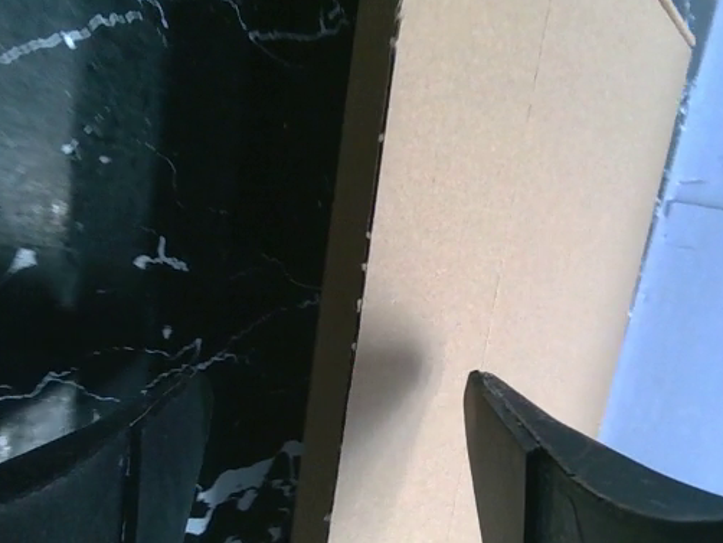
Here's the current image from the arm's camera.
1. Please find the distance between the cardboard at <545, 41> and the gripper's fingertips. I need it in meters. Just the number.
0.11
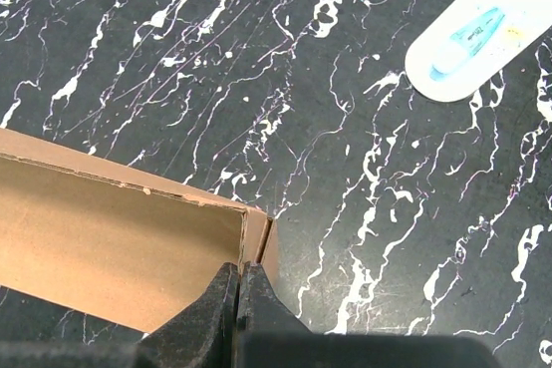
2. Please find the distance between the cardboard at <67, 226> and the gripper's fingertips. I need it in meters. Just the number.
0.09
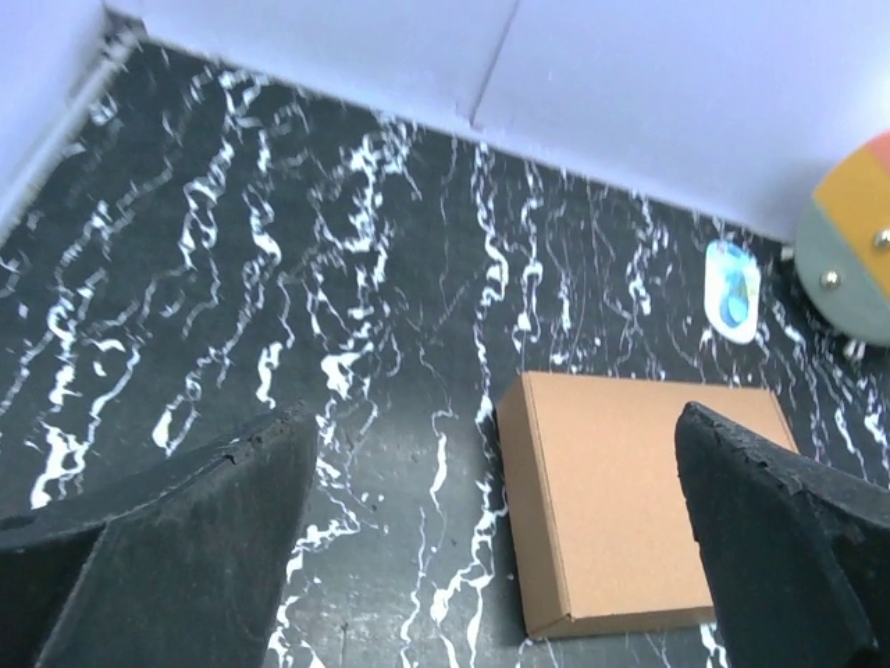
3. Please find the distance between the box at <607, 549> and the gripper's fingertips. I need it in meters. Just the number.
0.30
